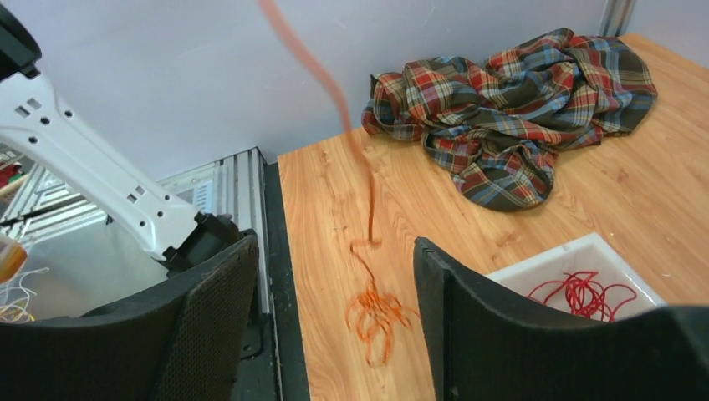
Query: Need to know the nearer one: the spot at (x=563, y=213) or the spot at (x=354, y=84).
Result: The spot at (x=563, y=213).
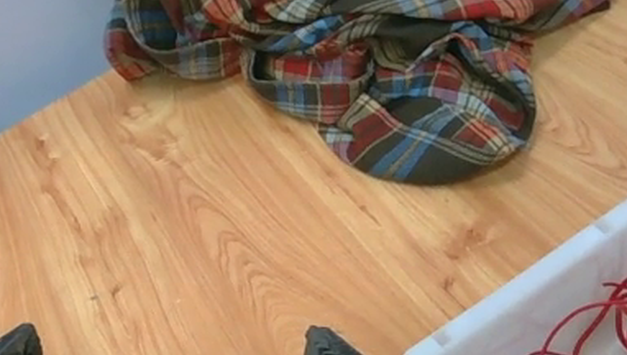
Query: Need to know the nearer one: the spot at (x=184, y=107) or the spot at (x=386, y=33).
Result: The spot at (x=386, y=33).
